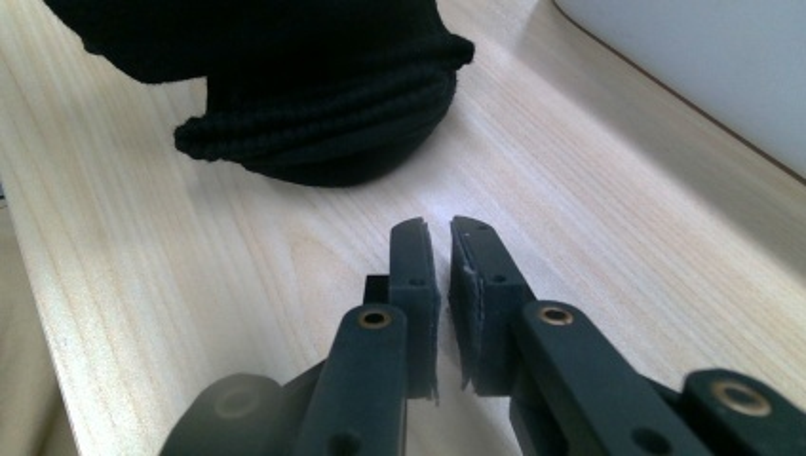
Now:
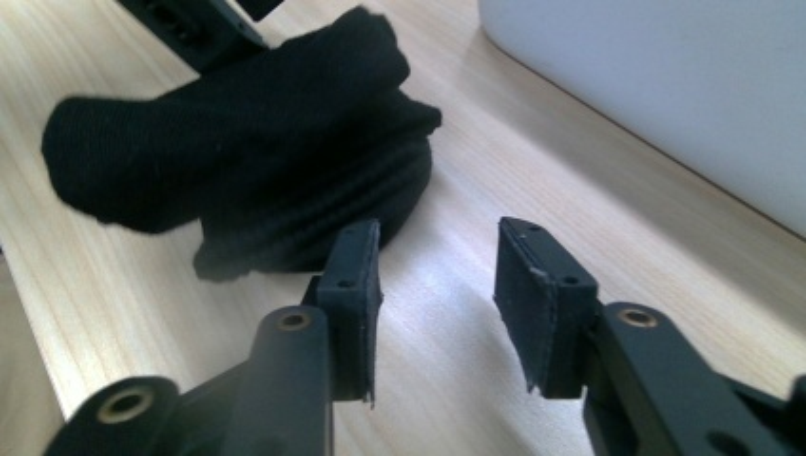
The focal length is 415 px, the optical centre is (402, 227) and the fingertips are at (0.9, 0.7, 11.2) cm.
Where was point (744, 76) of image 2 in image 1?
out of view
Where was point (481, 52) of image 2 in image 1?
[545, 18]
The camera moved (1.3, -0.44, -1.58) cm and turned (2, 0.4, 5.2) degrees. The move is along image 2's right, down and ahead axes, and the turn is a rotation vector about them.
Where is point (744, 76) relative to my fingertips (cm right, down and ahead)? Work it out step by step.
In image 1: out of view, so can't triangulate
Estimated depth ≈ 10.9 cm
Right of the camera = (x − centre x) × depth ÷ focal length = (744 − 402) × 10.9 ÷ 415 = 9.0 cm
Down from the camera = (y − centre y) × depth ÷ focal length = (76 − 227) × 10.9 ÷ 415 = -4.0 cm
Offset = (right, down, depth) − fingertips = (9.0, -4.0, 10.9) − (0.9, 0.7, 11.2) = (8.1, -4.7, -0.3) cm
Between the fingers? no
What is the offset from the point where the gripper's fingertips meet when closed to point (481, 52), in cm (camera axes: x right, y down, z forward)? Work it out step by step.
In image 1: (545, 18)
Lens distortion: small
Corrected for the turn = (545, 18) rotated by (-2, -0.4, -5.2) degrees = (521, 25)
Parallax in x = 521 − 481 = 40 px
Pixels from centre = 521 − 402 = 119 px
Depth = (focal length × move right − pixels from centre × move ahead) ÷ parallax = (415 × 1.3 − 119 × (-1.58)) ÷ 40 = (539.5 − (-188.02)) ÷ 40 = 727.52 ÷ 40 = 18.2 cm
Right of the camera = (x − centre x) × depth ÷ focal length = (481 − 402) × 18.2 ÷ 415 = 3.5 cm
Down from the camera = (y − centre y) × depth ÷ focal length = (52 − 227) × 18.2 ÷ 415 = -7.7 cm
Offset = (right, down, depth) − fingertips = (3.5, -7.7, 18.2) − (0.9, 0.7, 11.2) = (2.6, -8.4, 7.0) cm
Between the fingers? no
